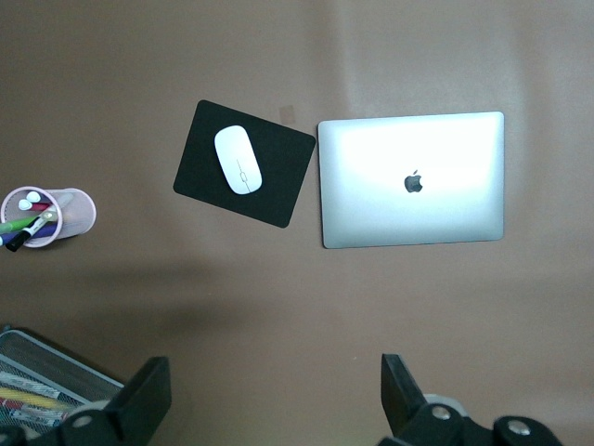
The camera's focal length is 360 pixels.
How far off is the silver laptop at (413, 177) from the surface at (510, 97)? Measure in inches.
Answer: 8.0
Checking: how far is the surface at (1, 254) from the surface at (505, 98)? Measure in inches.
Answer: 35.4
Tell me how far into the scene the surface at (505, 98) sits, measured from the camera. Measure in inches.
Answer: 22.8
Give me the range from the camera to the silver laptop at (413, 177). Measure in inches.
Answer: 23.3
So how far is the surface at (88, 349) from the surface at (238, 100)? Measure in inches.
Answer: 20.4
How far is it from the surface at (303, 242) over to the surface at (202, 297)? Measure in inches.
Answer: 8.0
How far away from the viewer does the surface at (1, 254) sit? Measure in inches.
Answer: 24.9
